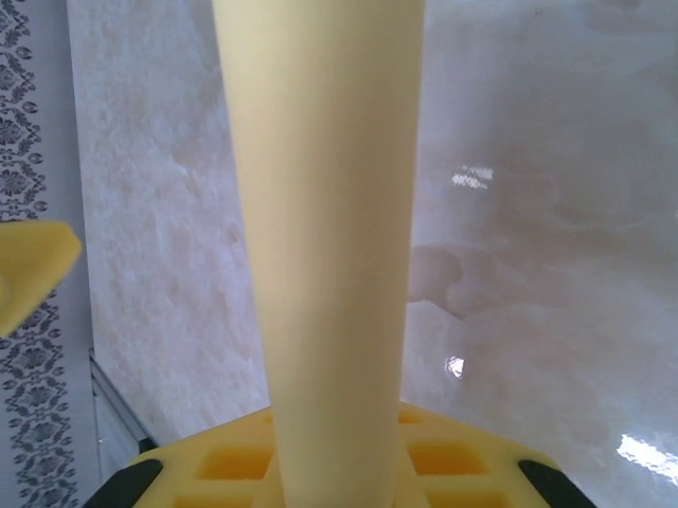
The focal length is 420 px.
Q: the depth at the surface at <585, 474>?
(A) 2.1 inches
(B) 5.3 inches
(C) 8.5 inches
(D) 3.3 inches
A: B
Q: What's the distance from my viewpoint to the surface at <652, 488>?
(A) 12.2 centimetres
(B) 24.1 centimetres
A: A
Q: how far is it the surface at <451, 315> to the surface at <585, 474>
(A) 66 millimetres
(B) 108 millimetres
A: A
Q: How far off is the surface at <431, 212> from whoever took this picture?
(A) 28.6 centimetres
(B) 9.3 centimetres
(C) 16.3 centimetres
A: C
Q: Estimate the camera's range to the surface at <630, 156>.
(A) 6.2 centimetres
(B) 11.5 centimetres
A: B
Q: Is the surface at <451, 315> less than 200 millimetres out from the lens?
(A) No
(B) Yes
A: B
